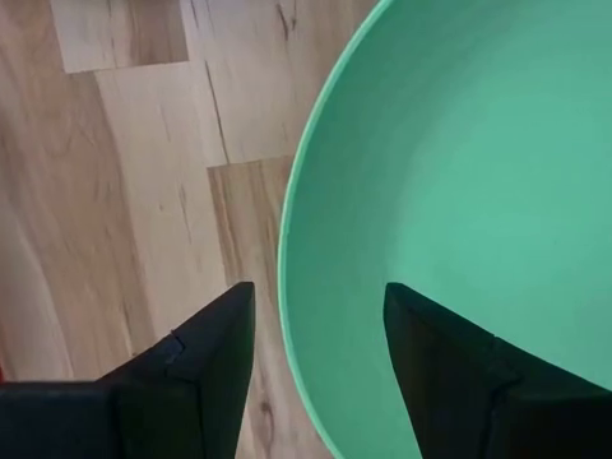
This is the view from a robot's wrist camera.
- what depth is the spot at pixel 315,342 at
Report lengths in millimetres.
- 147 mm.
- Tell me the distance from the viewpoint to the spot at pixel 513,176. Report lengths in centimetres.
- 18.4 cm.
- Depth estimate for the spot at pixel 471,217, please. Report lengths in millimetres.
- 183 mm.
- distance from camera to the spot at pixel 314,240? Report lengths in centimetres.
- 14.3 cm.
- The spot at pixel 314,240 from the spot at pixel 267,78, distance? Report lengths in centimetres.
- 6.6 cm.
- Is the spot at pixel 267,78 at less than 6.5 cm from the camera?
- No.
